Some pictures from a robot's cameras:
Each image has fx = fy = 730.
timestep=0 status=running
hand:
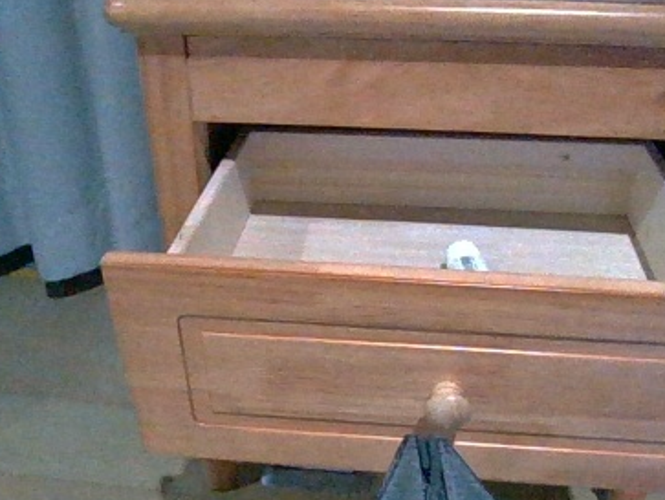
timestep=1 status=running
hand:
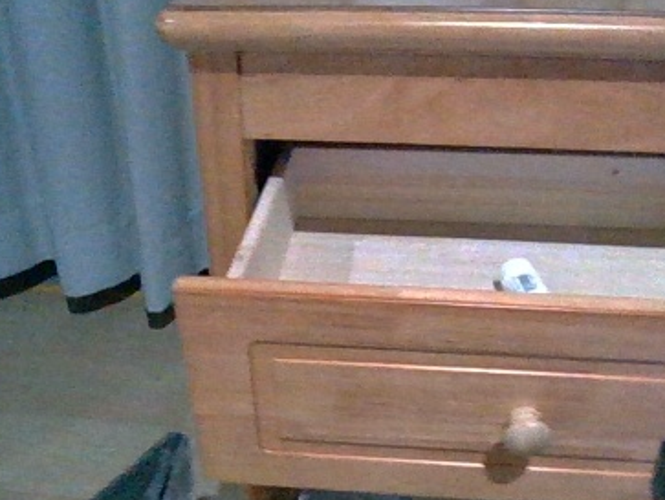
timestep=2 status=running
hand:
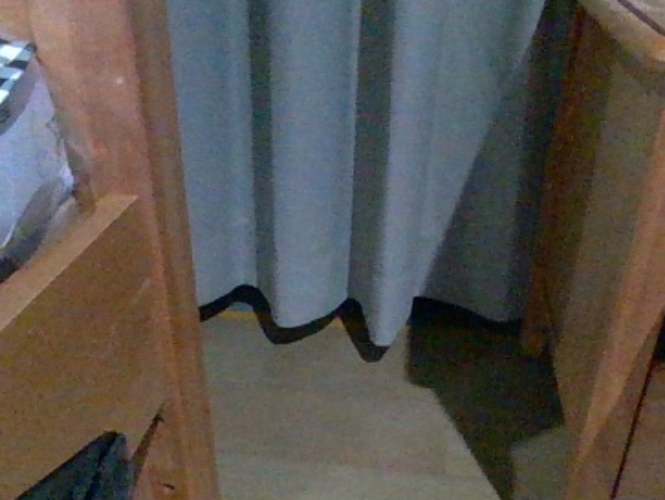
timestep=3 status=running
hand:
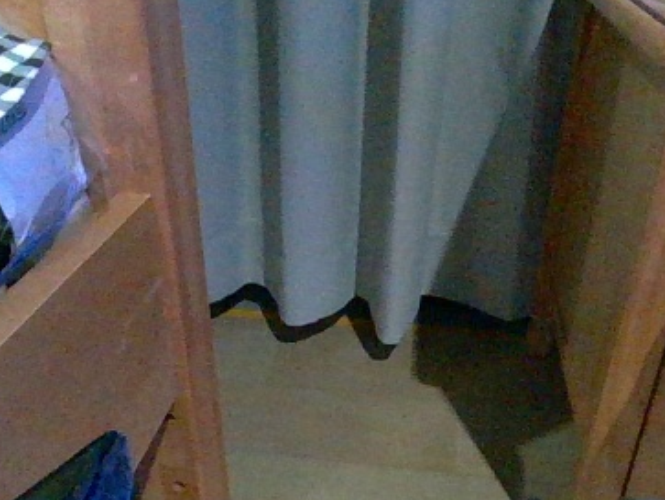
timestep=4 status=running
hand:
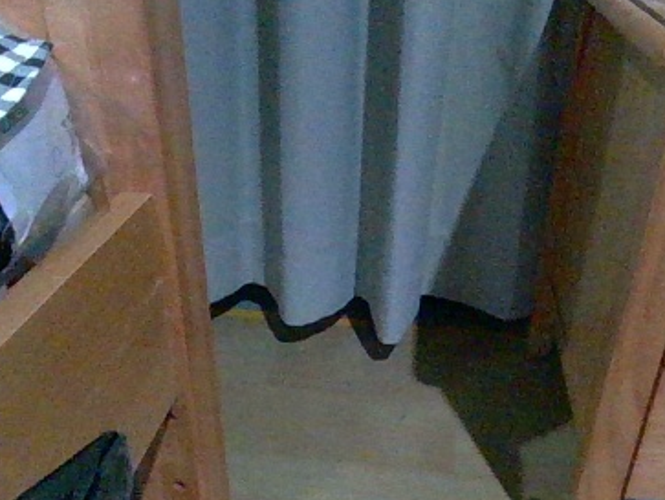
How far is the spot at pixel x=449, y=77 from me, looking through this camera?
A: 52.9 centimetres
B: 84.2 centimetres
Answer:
B
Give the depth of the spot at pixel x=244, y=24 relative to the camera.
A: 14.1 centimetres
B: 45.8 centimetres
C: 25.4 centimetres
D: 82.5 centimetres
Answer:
D
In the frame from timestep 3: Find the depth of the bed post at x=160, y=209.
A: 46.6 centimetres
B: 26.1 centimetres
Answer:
A
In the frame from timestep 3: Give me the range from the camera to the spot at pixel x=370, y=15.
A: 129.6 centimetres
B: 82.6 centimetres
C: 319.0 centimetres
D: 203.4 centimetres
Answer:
B
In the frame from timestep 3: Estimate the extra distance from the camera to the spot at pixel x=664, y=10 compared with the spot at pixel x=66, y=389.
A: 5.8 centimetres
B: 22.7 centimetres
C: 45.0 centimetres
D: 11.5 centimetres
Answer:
D
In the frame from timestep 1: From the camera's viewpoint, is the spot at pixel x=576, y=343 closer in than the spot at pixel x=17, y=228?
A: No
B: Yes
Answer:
B
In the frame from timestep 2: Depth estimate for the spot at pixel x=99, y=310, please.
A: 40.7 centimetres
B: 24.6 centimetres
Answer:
A
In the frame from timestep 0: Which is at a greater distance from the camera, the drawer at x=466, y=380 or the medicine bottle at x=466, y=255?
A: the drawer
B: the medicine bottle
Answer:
B
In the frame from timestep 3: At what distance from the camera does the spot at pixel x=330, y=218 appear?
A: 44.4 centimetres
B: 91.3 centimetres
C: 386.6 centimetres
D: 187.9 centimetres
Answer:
B
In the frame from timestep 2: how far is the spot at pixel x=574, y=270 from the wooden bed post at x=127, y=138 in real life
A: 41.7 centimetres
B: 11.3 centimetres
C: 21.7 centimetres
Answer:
A
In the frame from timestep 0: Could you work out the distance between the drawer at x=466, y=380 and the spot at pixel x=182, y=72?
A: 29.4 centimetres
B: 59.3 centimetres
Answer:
A
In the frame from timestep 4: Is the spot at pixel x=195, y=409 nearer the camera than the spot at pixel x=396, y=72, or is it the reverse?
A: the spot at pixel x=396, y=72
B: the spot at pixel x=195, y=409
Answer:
B
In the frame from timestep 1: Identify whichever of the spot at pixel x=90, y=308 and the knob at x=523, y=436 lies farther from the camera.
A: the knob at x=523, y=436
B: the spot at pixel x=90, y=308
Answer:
B
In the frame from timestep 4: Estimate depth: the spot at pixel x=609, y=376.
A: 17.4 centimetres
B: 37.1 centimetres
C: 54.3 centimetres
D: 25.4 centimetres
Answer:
C
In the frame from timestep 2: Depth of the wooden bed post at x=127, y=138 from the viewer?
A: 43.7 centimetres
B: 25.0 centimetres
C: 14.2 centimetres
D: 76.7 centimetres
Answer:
A
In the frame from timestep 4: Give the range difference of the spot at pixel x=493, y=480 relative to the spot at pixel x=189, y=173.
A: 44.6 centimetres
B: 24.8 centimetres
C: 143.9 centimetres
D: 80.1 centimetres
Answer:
B
